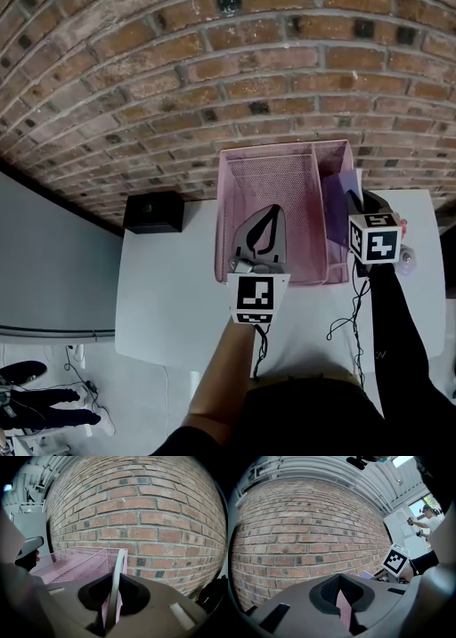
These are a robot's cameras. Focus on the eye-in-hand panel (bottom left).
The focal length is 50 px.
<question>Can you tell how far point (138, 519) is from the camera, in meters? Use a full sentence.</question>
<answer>From the lens, point (138, 519) is about 0.17 meters away.</answer>
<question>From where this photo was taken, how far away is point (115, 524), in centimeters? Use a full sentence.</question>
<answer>The depth of point (115, 524) is 20 centimeters.</answer>
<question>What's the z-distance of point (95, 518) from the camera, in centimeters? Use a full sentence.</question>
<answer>Seen from the camera, point (95, 518) lies at a depth of 22 centimeters.</answer>
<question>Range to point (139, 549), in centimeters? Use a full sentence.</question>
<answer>Point (139, 549) has a depth from the camera of 20 centimeters.</answer>
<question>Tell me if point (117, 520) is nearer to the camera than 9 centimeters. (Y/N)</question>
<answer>N.</answer>
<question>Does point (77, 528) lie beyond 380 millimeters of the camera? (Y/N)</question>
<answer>N.</answer>
